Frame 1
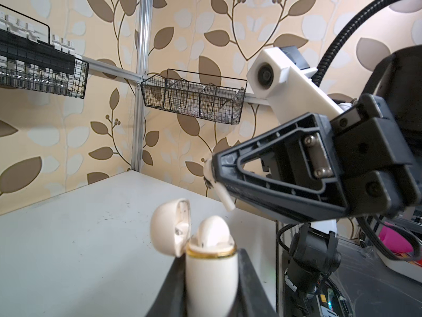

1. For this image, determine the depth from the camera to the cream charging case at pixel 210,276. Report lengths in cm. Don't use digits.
Six centimetres
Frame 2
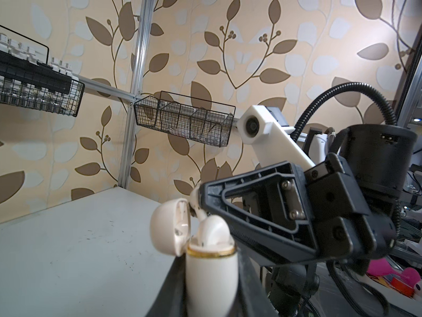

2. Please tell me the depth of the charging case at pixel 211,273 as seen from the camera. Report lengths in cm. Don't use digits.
Six centimetres
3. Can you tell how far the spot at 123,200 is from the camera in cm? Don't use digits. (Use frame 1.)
Sixty-three centimetres
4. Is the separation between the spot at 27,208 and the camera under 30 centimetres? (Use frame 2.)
No
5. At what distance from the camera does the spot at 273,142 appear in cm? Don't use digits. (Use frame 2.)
Eighteen centimetres
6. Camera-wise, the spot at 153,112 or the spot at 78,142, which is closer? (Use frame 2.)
The spot at 78,142
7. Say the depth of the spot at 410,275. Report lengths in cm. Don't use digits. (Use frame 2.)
Fifty-nine centimetres
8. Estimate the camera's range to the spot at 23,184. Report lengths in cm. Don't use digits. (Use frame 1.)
Fifty-two centimetres
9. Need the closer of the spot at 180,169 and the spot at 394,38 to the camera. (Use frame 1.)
The spot at 394,38
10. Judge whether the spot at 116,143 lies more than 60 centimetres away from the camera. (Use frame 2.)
Yes
